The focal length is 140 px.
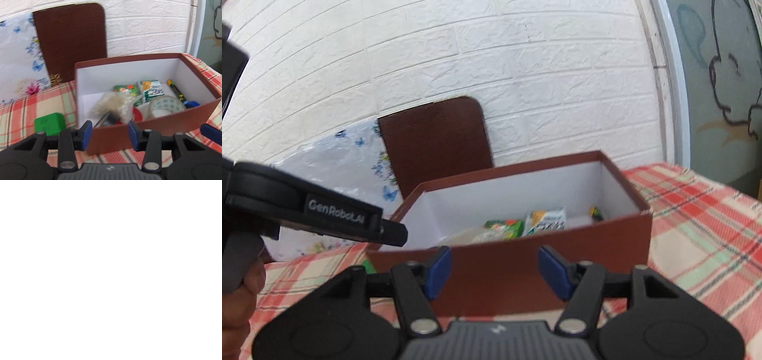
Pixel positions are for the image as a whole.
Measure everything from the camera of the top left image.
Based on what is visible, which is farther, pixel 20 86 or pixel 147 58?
pixel 20 86

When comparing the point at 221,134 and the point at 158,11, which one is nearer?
the point at 221,134

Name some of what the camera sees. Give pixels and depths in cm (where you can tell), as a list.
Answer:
- dark brown board (71, 44): 38.9 cm
- tape roll (165, 106): 32.8 cm
- green block (50, 123): 28.6 cm
- brown box (170, 126): 23.6 cm
- blue cap (192, 104)

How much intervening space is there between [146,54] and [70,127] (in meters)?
0.25

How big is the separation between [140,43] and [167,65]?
0.20 meters

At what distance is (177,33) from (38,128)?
26.13 inches

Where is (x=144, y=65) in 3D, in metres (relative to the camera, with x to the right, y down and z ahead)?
(0.084, -0.062, 0.353)

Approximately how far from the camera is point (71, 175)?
0.05 metres

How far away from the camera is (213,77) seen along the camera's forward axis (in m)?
0.44

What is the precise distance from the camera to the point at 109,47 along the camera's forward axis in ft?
1.57

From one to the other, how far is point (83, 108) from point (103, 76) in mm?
93

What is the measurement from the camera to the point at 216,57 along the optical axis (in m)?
0.87

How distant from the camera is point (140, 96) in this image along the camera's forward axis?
323mm

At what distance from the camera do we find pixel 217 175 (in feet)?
0.14

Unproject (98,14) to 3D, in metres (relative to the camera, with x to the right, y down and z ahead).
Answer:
(-0.035, -0.223, 0.377)

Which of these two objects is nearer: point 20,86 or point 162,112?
point 162,112

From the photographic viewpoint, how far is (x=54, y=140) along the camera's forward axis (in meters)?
0.09

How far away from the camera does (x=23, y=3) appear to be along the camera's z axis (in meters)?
0.27
